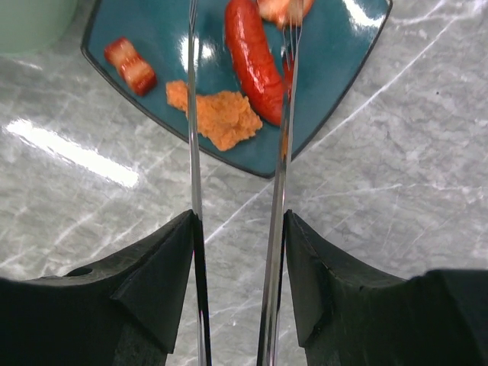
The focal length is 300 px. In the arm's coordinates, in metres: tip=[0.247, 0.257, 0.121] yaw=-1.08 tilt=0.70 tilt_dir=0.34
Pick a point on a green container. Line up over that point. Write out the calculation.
Green container: pixel (33, 24)
Going straight down, the gripper lands at: (228, 179)
Gap right in the image ≈ -0.125 m
Gap up in the image ≈ 0.109 m
Image right, in the arm's axes = (cos(yaw), sin(yaw)) = (cos(-1.08), sin(-1.08)) = (0.471, -0.882)
Image up, in the arm's axes = (-sin(yaw), cos(yaw)) = (0.882, 0.471)
Move = gap right * image right + gap up * image up = -0.125 * (0.471, -0.882) + 0.109 * (0.882, 0.471) = (0.037, 0.162) m
New position = tip + move = (0.247, 0.257) + (0.037, 0.162) = (0.284, 0.419) m
Distance to move = sqrt(0.037^2 + 0.162^2) = 0.166 m
Lined up before moving (within 0.02 m)? 0.166 >= 0.02, so no
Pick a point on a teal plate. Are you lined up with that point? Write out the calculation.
Teal plate: pixel (341, 28)
Going straight down, the gripper lands at: (228, 179)
Gap right in the image ≈ 0.088 m
Gap up in the image ≈ 0.120 m
Image right, in the arm's axes = (cos(yaw), sin(yaw)) = (cos(-1.08), sin(-1.08)) = (0.471, -0.882)
Image up, in the arm's axes = (-sin(yaw), cos(yaw)) = (0.882, 0.471)
Move = gap right * image right + gap up * image up = 0.088 * (0.471, -0.882) + 0.120 * (0.882, 0.471) = (0.147, -0.021) m
New position = tip + move = (0.247, 0.257) + (0.147, -0.021) = (0.394, 0.236) m
Distance to move = sqrt(0.147^2 + (-0.021)^2) = 0.148 m
Lined up (within 0.02 m)? 0.148 >= 0.02, so no
